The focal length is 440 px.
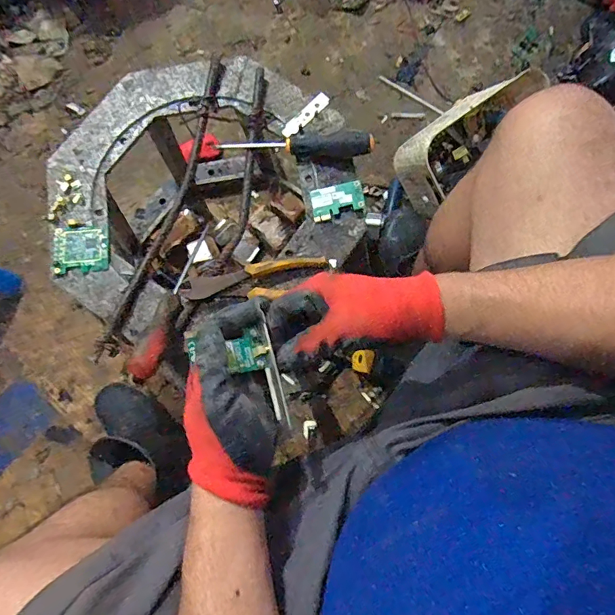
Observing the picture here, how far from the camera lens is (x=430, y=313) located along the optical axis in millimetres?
367

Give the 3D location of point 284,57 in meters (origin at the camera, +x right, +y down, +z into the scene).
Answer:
(-0.051, -0.567, 1.004)

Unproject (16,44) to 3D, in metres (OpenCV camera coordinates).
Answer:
(-0.703, -0.635, 1.067)

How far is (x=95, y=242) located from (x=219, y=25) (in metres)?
0.753

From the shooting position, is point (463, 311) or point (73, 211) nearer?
point (463, 311)

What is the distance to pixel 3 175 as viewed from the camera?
1008 mm

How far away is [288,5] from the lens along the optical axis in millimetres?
1032

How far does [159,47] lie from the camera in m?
1.011

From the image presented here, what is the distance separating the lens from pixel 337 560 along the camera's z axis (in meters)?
0.351

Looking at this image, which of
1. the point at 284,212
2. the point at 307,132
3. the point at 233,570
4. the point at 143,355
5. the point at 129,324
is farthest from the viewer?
the point at 284,212

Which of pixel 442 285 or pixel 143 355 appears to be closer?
pixel 442 285

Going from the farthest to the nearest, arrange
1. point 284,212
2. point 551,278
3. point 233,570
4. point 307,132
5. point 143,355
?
1. point 284,212
2. point 307,132
3. point 143,355
4. point 551,278
5. point 233,570

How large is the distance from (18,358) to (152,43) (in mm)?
755

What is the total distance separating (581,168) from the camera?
0.385 meters

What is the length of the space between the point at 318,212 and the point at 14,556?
457 mm

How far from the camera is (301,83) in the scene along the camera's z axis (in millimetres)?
998

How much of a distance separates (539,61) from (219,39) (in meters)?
0.736

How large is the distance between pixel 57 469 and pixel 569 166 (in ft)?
3.007

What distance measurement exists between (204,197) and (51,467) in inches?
23.49

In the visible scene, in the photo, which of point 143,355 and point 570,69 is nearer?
point 143,355

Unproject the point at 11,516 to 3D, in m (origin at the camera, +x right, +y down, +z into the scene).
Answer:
(-0.528, 0.374, 0.790)

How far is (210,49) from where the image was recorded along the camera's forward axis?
102.1 cm

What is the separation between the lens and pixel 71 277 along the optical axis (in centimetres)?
54.1
